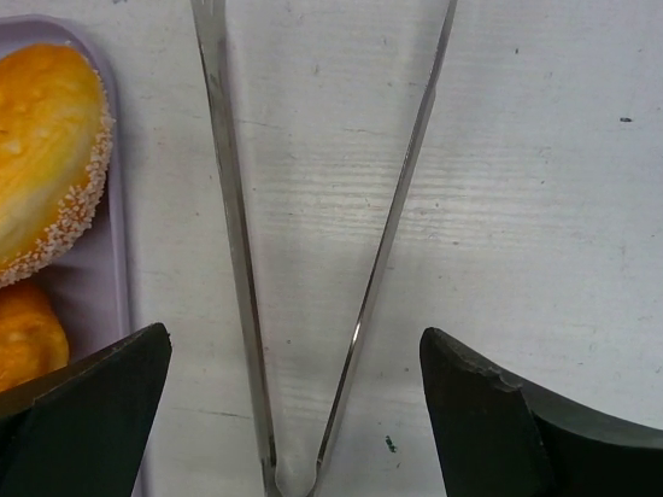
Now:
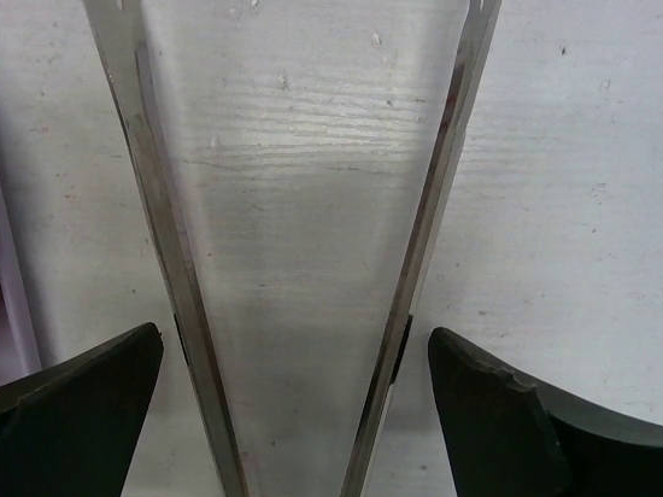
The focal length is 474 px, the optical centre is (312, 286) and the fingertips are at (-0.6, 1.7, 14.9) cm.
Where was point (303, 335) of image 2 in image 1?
[317, 255]
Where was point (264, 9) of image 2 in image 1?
[306, 20]
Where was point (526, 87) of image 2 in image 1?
[488, 75]
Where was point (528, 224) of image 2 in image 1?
[491, 176]
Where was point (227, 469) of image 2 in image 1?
[254, 376]
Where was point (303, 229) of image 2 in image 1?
[323, 173]
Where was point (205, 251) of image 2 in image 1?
[251, 186]
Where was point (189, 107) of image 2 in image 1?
[250, 85]
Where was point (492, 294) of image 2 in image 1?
[463, 229]
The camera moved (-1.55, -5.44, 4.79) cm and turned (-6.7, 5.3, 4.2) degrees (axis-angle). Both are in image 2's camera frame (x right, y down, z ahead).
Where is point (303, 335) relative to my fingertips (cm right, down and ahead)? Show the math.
Same point in image 1: (317, 255)
Lens distortion: small
Corrected for the turn = (317, 255) rotated by (6.7, -5.3, -4.2) degrees = (268, 200)
Parallax in y = 200 - 335 = -135 px
Pixels from centre = 200 - 286 = -86 px
Depth = (focal length * move down - pixels from centre * move ahead) / parallax = (474 * (-5.44) - (-86) * 4.79) / (-135) = (-2578.56 - (-411.94)) / (-135) = -2166.62 / (-135) = 16.0 cm
Right of the camera = (x - centre x) * depth / focal length = (303 - 312) * 16.0 / 474 = -0.3 cm
Down from the camera = (y - centre y) * depth / focal length = (335 - 286) * 16.0 / 474 = 1.7 cm
From the fingertips = (right, down, depth) - fingertips = (-0.3, 1.7, 16.0) - (-0.6, 1.7, 14.9) = (0.3, 0.0, 1.1) cm
Between the fingers? maybe
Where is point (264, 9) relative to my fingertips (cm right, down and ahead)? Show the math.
Same point in image 1: (306, 20)
Lens distortion: small
Corrected for the turn = (306, 20) rotated by (6.7, -5.3, -4.2) degrees = (236, -58)
Parallax in y = -58 - 9 = -67 px
Pixels from centre = -58 - 286 = -344 px
Depth = (focal length * move down - pixels from centre * move ahead) / parallax = (474 * (-5.44) - (-344) * 4.79) / (-67) = (-2578.56 - (-1647.76)) / (-67) = -930.8 / (-67) = 13.9 cm
Right of the camera = (x - centre x) * depth / focal length = (264 - 312) * 13.9 / 474 = -1.4 cm
Down from the camera = (y - centre y) * depth / focal length = (9 - 286) * 13.9 / 474 = -8.1 cm
From the fingertips = (right, down, depth) - fingertips = (-1.4, -8.1, 13.9) - (-0.6, 1.7, 14.9) = (-0.8, -9.8, -1.0) cm
Between the fingers? no
